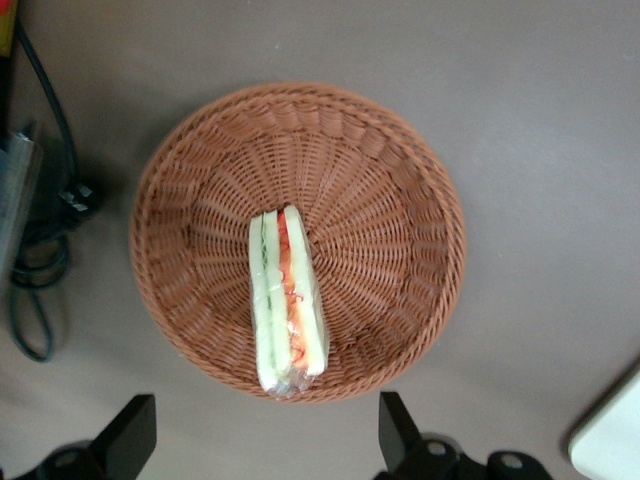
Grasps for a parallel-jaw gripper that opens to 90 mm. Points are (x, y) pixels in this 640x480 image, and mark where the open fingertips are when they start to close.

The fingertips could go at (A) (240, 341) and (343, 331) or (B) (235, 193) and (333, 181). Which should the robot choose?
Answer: A

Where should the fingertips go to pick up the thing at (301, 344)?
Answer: [[234, 332], [344, 324]]

